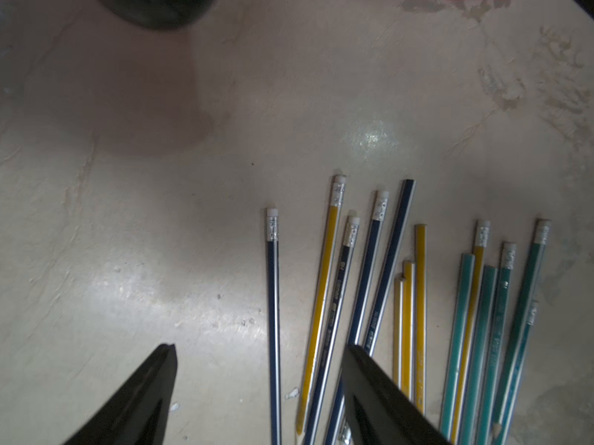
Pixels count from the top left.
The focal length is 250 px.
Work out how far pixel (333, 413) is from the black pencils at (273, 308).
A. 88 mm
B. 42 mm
A
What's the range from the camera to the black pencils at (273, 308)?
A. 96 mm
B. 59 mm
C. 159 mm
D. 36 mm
C
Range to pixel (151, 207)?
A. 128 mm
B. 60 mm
A
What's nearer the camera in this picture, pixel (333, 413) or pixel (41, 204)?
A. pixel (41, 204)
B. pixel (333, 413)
A
